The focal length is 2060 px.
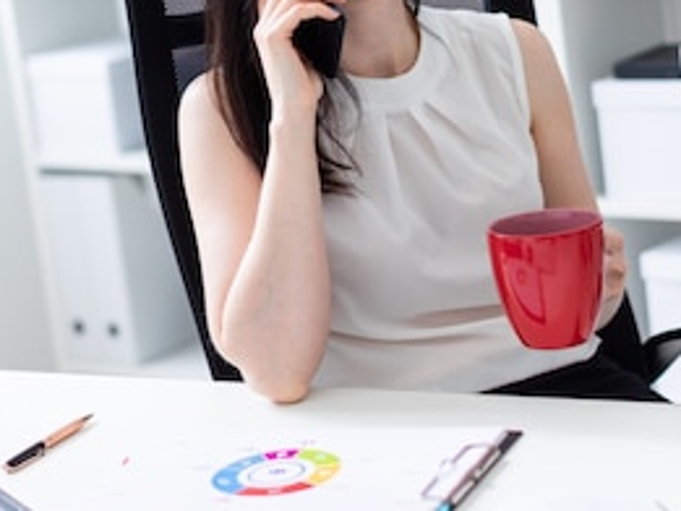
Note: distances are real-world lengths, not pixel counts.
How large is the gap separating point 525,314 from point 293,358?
267 mm

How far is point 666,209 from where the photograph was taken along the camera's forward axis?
3.02 m

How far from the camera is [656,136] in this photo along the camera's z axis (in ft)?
9.90

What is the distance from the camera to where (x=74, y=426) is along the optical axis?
5.95 feet

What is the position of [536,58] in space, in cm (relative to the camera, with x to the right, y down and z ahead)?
(20, -20, 214)

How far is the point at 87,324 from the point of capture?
3.71m

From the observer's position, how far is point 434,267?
202 centimetres

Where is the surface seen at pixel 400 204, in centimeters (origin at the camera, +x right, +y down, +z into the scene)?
(6, -5, 202)

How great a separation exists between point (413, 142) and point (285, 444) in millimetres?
448

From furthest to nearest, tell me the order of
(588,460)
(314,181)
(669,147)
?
1. (669,147)
2. (314,181)
3. (588,460)

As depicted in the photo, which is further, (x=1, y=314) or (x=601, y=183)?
(x=1, y=314)

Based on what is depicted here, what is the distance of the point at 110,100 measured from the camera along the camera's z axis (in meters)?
3.54

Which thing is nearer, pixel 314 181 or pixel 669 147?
pixel 314 181

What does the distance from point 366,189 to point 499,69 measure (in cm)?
21

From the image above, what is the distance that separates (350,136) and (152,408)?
0.36m

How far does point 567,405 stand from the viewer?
174 cm

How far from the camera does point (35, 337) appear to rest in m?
3.90

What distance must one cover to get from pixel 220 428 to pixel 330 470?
0.17 metres

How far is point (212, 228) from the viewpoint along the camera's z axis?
1964mm

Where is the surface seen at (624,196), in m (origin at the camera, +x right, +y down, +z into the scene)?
(0.42, -0.09, 3.07)

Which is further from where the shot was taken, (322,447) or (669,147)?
(669,147)

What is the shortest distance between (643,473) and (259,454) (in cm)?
32

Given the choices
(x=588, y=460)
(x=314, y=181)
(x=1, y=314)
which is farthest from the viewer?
(x=1, y=314)
